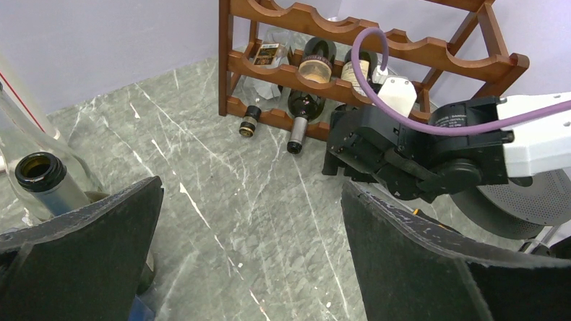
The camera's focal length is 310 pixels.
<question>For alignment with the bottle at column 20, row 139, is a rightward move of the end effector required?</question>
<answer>No</answer>
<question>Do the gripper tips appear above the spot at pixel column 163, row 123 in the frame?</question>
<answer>No</answer>
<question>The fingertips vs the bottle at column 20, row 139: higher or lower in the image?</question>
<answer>Lower</answer>
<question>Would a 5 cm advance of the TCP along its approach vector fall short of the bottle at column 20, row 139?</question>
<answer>Yes</answer>
